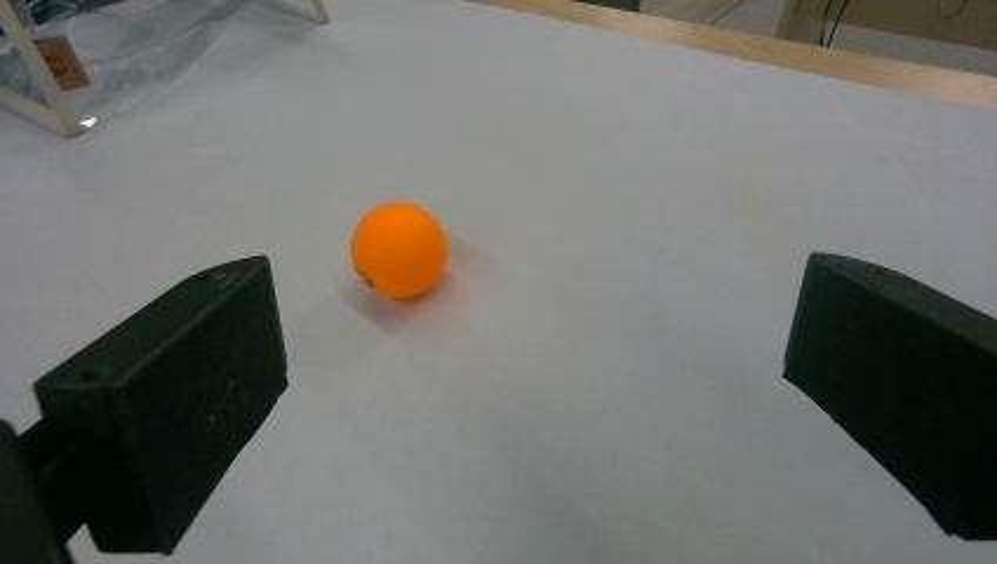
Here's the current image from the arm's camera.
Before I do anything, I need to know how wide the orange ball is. About 0.04 meters, judging by the image.
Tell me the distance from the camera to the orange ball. It's roughly 0.20 meters from the lens.
